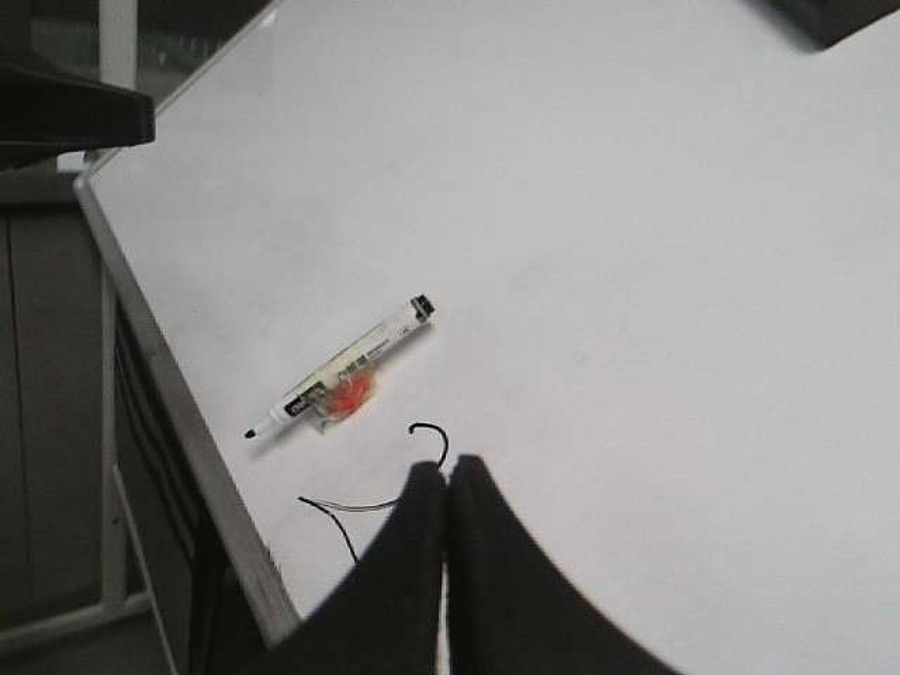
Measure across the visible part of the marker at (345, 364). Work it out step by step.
Physical size: about 13.9 cm
Opposite edges: (246, 438), (431, 302)
Apparent size = sqrt((431 - 246)^2 + (438 - 302)^2) = 230 px
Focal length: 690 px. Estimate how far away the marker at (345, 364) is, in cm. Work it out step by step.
Depth = focal length * physical size / apparent size = 690 * 13.9 / 230 = 41.7 cm
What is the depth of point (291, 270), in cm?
52.7
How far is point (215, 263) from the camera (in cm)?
58.2
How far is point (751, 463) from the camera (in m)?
0.291
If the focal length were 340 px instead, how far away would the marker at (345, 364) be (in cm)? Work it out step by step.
Depth = focal length * physical size / apparent size = 340 * 13.9 / 230 = 20.5 cm
